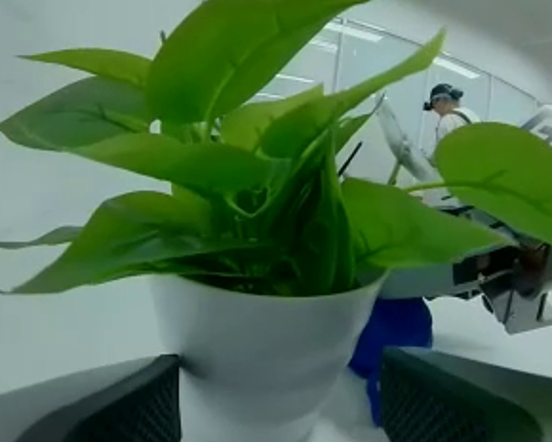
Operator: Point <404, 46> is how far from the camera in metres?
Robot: 2.35 metres
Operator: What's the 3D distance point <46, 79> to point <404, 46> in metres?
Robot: 2.91 metres
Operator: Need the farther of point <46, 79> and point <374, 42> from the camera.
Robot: point <374, 42>
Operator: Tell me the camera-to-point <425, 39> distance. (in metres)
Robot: 2.36 metres
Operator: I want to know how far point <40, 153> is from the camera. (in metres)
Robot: 0.39 metres
